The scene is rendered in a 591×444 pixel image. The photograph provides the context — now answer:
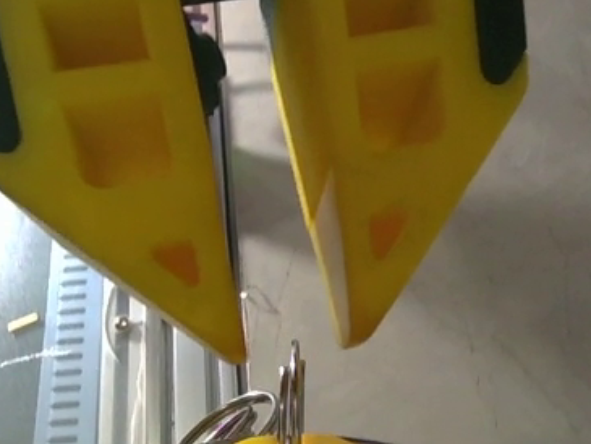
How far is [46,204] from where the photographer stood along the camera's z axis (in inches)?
2.83

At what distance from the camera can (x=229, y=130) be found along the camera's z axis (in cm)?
51.7

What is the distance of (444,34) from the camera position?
3.02 inches

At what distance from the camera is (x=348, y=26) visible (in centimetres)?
7.7

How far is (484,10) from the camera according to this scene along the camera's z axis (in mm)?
77

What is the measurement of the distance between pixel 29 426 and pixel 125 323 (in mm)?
88

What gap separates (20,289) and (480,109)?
0.432 metres

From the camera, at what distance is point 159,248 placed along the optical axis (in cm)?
7.5

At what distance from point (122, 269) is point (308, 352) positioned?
35.9 centimetres

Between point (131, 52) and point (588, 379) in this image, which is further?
point (588, 379)

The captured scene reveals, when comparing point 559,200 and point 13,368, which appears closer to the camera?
point 13,368

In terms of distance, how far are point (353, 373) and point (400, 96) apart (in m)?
0.356

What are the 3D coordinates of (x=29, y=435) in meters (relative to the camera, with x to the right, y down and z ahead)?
(-0.168, 0.135, 0.395)

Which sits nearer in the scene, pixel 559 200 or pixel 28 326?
pixel 28 326

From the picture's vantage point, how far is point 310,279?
0.450 metres

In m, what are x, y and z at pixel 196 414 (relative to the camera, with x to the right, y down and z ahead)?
(-0.063, 0.122, 0.401)

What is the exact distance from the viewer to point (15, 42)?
7.0 centimetres

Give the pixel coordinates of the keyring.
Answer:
[290,396]
